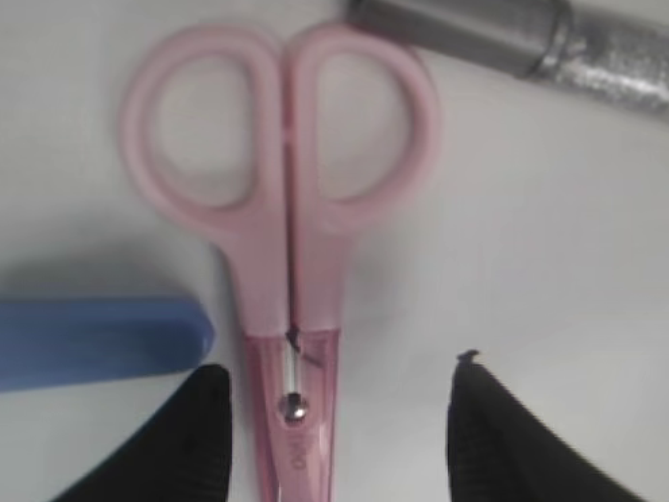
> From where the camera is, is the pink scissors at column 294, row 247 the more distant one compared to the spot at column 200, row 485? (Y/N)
Y.
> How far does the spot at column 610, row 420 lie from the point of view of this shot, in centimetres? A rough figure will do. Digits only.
16
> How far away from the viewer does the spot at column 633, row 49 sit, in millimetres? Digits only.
115
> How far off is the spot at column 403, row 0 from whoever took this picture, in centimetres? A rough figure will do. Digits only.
10
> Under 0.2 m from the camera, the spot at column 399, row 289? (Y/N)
Y.
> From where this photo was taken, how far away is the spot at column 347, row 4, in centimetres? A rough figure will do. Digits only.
11
